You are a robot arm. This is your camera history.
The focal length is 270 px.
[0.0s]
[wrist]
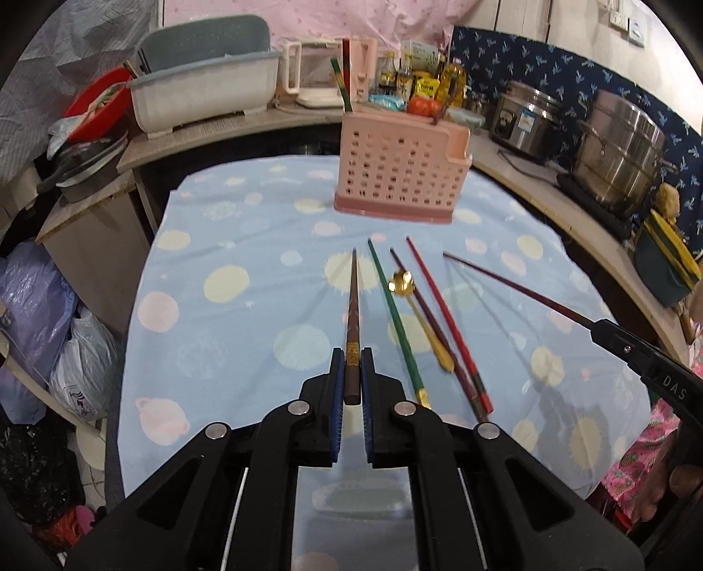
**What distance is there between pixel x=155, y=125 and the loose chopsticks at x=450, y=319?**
29.3 inches

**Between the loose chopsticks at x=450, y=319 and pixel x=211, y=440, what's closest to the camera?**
Pixel x=211, y=440

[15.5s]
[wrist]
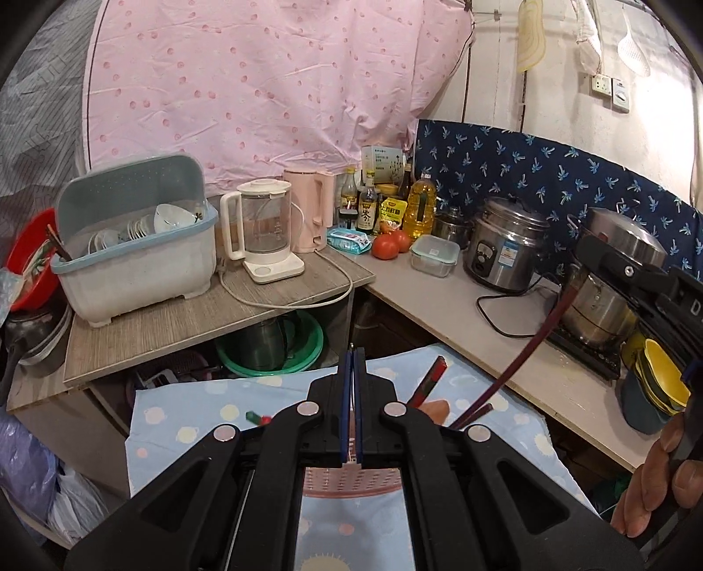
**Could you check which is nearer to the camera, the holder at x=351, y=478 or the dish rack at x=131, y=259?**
The holder

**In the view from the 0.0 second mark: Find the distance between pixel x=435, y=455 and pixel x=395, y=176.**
13.5 inches

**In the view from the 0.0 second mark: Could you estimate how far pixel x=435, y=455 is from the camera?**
2.3 inches

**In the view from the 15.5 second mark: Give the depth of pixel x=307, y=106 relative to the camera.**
29.0 inches

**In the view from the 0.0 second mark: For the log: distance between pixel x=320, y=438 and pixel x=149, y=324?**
9.3 inches

